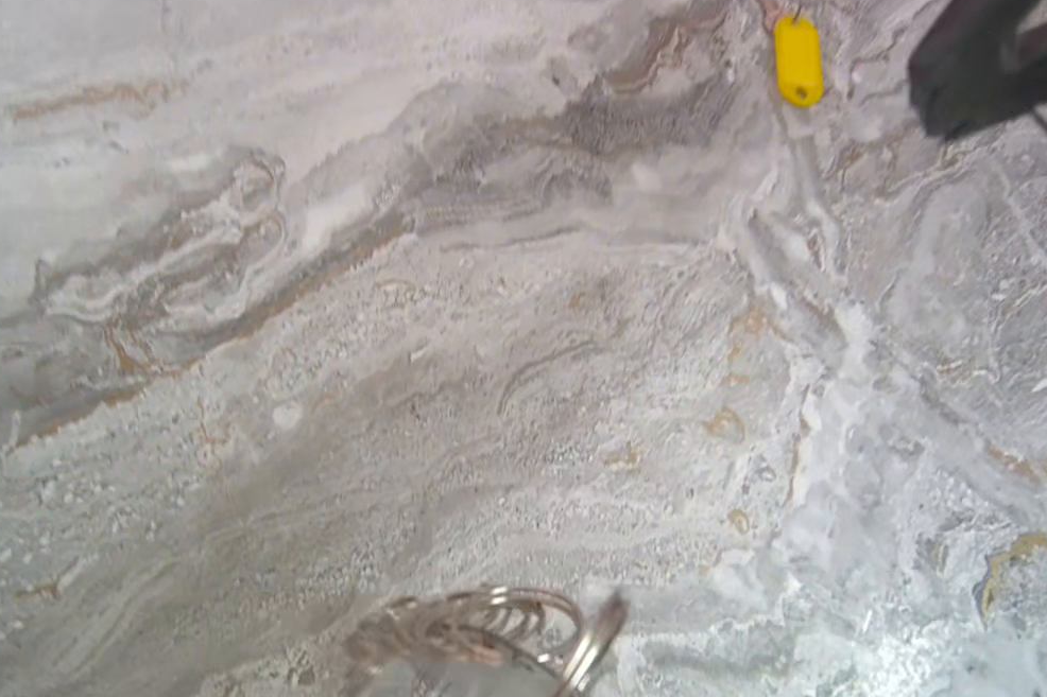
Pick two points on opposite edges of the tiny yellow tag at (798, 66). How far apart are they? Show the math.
Actual span ≈ 4.5 cm
Opposite edges: (794, 16), (802, 106)
Span in the image = √((802 - 794)² + (106 - 16)²) = 90 px
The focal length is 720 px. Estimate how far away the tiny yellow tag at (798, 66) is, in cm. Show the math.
Depth = focal length × actual span / span in the image = 720 × 4.5 / 90 = 36.0 cm
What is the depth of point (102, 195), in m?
0.292
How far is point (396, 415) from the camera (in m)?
0.269
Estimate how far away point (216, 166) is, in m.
0.301
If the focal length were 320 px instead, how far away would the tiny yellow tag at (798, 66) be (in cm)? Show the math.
Depth = focal length × actual span / span in the image = 320 × 4.5 / 90 = 16.0 cm
